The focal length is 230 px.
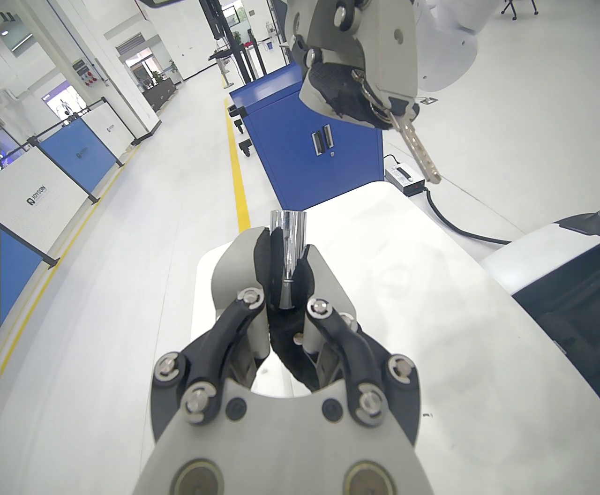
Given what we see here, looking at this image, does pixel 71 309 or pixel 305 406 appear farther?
pixel 71 309

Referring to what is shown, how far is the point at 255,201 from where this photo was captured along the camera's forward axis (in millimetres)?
1912

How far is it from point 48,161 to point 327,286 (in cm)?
463.6

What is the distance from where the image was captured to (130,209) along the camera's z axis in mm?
2791

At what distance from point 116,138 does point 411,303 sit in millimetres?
6251

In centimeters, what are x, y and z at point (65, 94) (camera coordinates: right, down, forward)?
(-466.6, -331.6, 424.4)

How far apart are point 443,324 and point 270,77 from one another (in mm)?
1287

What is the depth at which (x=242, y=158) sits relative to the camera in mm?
2575

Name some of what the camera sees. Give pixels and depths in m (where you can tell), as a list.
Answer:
- key [415,146]
- lock [288,238]: 0.113 m

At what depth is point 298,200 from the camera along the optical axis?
4.169ft

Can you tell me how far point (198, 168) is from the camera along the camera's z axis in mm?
2837

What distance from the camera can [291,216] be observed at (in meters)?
0.12

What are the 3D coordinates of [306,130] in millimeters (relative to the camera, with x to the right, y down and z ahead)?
(91, -551, 1010)

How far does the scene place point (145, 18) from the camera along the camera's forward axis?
4776 millimetres

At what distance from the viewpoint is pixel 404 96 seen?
0.09 meters

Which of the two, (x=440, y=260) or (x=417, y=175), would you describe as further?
(x=417, y=175)

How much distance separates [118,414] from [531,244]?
6.153ft

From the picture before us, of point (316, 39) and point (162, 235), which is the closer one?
point (316, 39)
